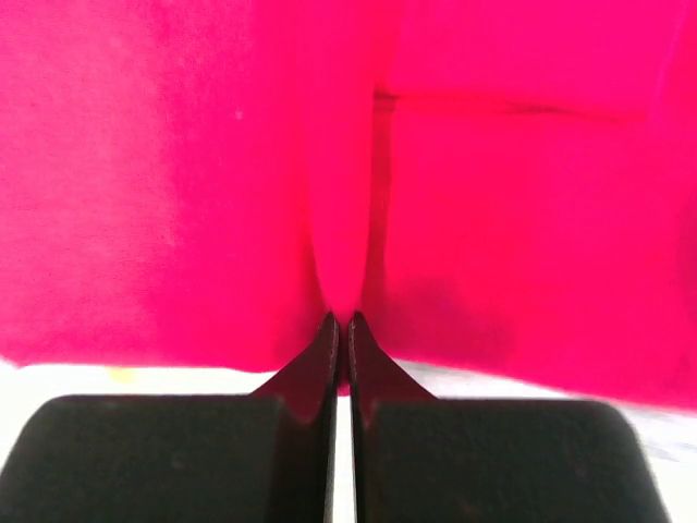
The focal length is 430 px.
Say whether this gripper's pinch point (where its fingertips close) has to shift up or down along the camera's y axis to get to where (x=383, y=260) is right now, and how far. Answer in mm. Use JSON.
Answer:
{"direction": "up", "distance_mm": 21}

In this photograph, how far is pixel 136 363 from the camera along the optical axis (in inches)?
6.52

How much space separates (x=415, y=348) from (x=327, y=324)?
0.114 feet

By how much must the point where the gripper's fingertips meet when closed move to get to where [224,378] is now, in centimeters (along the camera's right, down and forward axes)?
(-5.1, 2.9, 3.2)

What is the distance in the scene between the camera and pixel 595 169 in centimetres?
12.6

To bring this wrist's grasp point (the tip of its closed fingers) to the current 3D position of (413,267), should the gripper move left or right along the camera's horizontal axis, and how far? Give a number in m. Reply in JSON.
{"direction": "right", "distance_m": 0.023}

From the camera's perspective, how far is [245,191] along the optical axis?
0.487ft

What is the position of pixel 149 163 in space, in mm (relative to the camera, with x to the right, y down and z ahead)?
(-72, -37, 155)

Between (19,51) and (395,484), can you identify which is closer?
(395,484)

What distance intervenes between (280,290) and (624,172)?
0.115m

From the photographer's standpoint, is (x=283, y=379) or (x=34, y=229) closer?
(x=283, y=379)

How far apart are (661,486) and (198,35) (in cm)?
21.8

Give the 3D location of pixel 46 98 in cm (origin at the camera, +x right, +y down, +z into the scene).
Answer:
(-11.0, -6.1, 15.4)

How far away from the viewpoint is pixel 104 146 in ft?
0.512

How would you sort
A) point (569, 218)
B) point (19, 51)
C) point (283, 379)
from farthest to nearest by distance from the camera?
1. point (19, 51)
2. point (569, 218)
3. point (283, 379)

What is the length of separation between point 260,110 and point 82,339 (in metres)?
0.114

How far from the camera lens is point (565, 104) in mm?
122

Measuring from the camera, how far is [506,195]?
0.133 meters

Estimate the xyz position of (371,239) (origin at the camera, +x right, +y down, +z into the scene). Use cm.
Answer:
(0.8, -0.9, 14.5)

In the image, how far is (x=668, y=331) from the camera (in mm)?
128

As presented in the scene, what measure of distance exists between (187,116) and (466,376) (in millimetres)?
134

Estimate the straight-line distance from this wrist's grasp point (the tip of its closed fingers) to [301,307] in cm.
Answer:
1.7

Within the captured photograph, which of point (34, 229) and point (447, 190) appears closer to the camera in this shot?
point (447, 190)

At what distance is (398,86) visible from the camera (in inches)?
5.18

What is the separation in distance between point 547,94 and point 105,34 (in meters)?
0.146

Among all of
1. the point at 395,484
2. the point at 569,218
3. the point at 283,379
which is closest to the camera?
the point at 395,484

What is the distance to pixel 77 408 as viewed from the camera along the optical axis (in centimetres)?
3.3
